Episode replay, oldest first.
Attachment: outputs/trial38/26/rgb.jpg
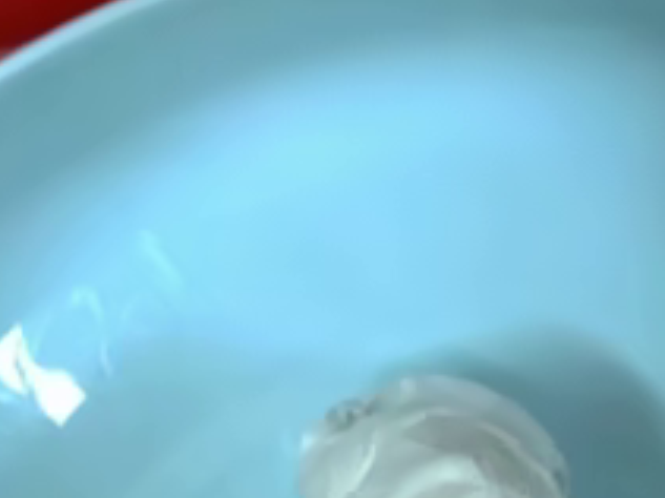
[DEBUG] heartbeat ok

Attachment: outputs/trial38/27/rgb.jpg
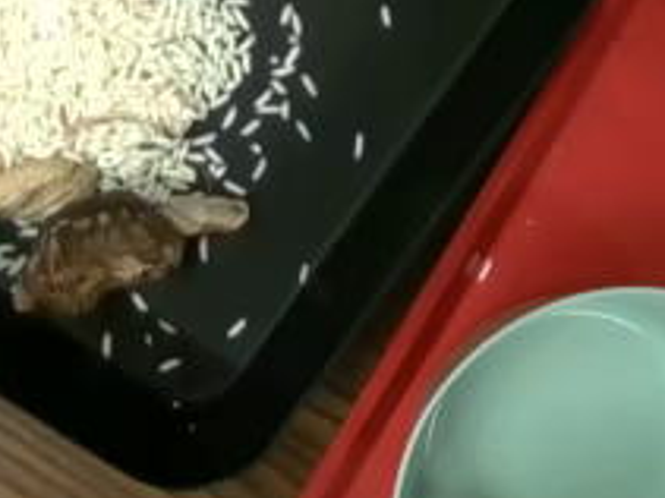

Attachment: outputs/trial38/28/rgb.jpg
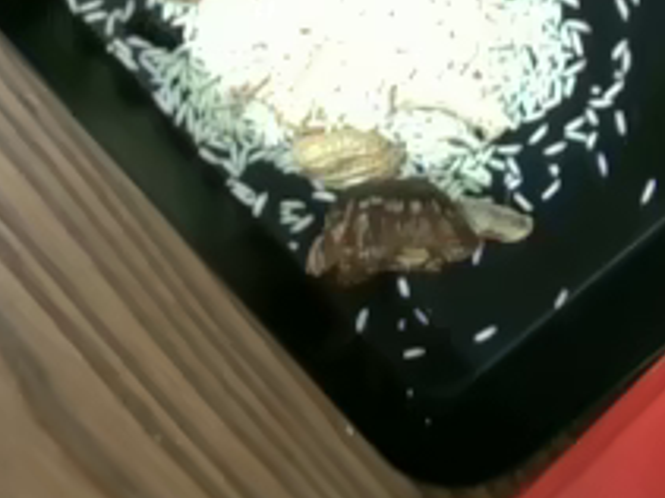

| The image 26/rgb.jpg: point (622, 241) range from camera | 10.2 centimeters |
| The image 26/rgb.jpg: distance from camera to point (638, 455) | 10.3 centimeters |
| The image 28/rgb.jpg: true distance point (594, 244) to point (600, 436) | 5.6 centimeters |
